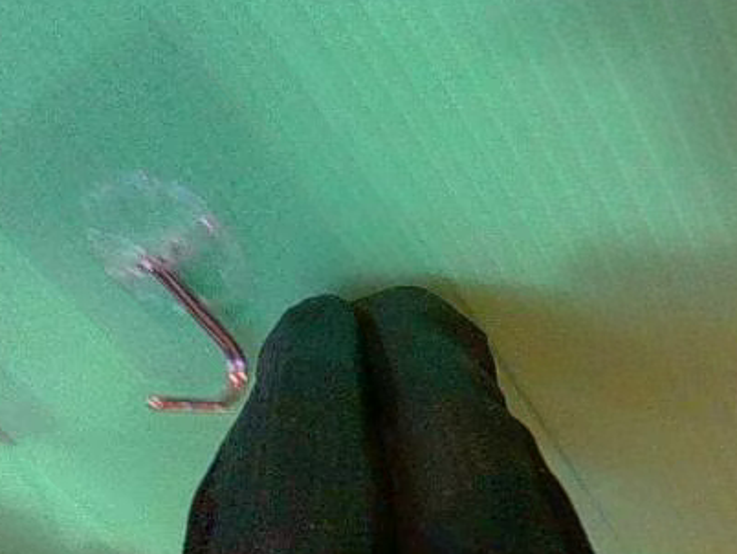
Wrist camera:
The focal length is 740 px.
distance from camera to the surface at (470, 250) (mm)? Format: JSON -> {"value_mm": 94}
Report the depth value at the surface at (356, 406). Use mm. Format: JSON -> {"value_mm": 76}
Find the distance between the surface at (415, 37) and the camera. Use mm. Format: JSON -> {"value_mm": 77}
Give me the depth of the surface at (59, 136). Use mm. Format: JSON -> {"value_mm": 99}
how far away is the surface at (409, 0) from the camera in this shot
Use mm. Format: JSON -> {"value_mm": 75}
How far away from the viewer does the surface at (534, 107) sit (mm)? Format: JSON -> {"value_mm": 79}
